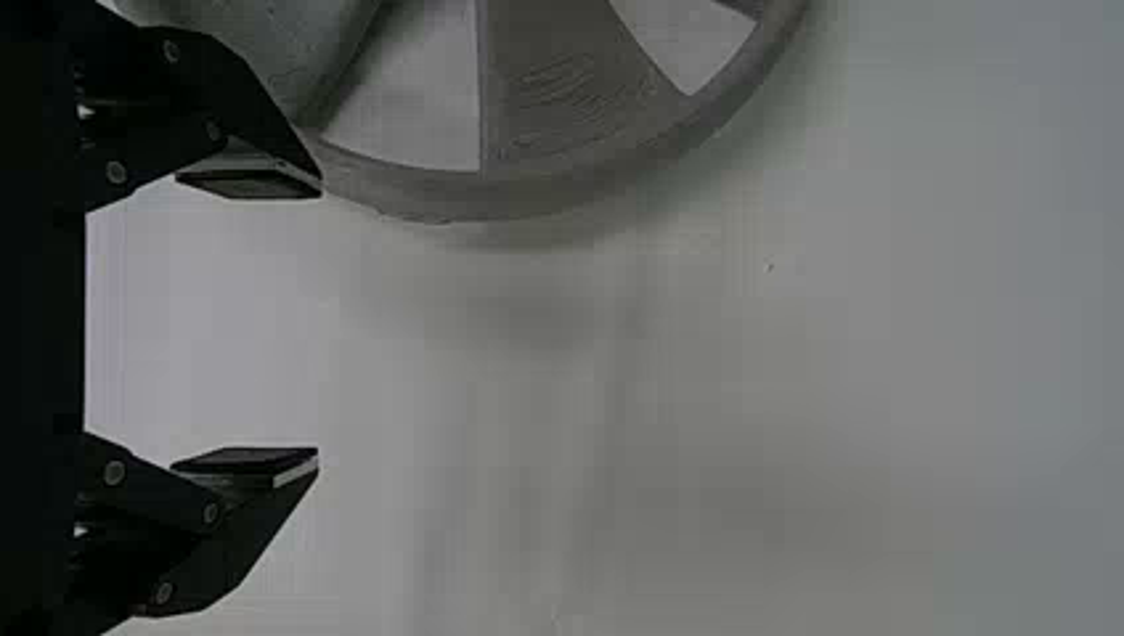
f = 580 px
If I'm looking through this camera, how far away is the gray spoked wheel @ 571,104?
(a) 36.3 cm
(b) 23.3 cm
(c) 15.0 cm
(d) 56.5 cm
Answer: b
